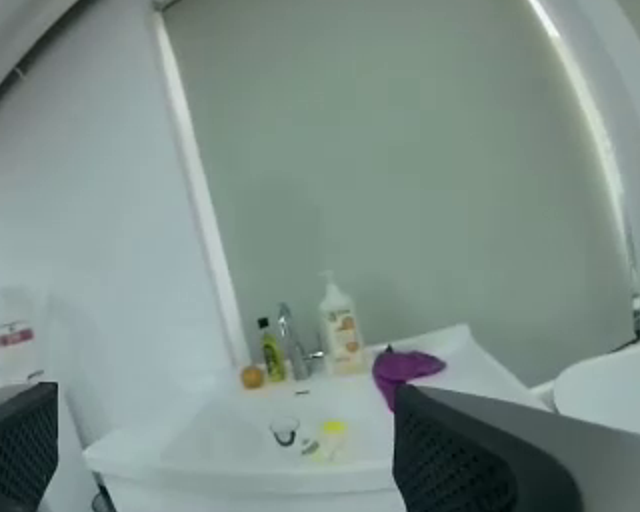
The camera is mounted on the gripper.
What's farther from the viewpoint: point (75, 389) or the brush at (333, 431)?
Point (75, 389).
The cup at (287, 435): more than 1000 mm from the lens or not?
No.
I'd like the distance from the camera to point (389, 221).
1038 mm.
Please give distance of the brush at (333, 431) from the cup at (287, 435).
151 mm.
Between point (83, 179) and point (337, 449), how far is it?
1423 mm.
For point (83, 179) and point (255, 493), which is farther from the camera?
Point (83, 179).
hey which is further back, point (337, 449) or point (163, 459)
Point (337, 449).
